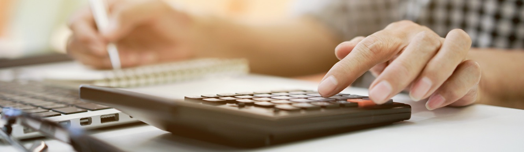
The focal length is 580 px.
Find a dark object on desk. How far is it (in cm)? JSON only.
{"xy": [250, 117], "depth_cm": 26.1}
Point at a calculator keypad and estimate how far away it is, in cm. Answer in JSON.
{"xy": [285, 101], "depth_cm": 30.6}
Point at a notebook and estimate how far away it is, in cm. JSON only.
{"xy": [149, 72], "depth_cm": 54.3}
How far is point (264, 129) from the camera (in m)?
0.261
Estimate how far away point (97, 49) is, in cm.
70.9
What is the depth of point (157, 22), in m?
0.731
